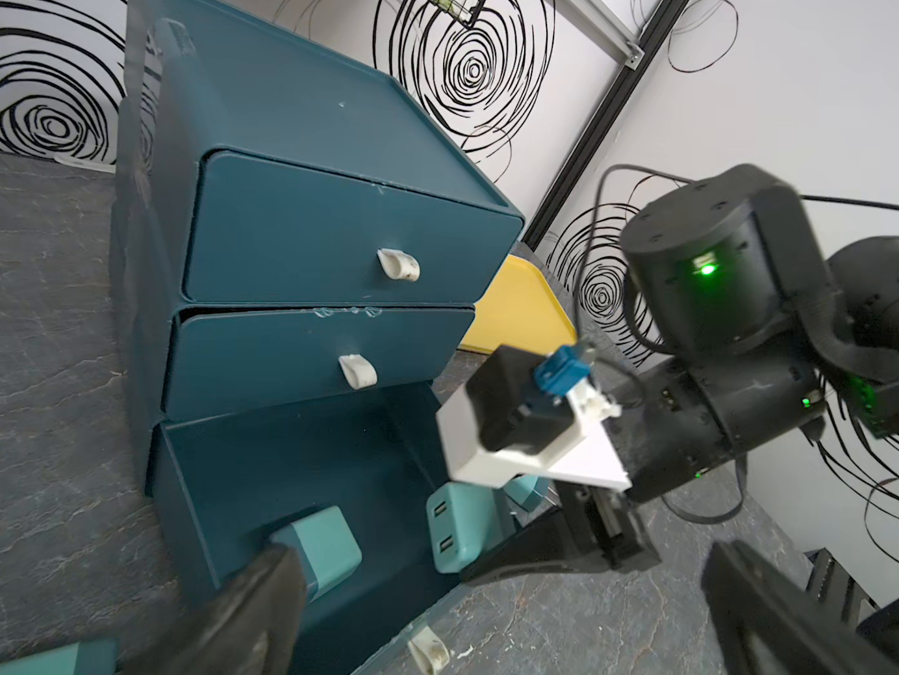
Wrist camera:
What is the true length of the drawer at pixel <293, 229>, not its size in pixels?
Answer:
7.0 inches
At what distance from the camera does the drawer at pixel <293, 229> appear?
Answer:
7.9 inches
